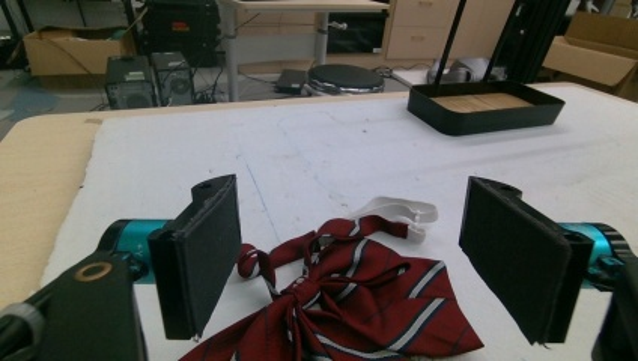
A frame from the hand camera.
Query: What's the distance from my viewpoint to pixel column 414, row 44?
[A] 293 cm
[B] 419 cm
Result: A
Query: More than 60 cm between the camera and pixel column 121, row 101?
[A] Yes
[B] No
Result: A
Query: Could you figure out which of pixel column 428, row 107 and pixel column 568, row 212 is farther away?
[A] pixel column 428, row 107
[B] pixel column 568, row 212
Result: A
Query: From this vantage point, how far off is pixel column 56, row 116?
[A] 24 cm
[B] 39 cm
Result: B
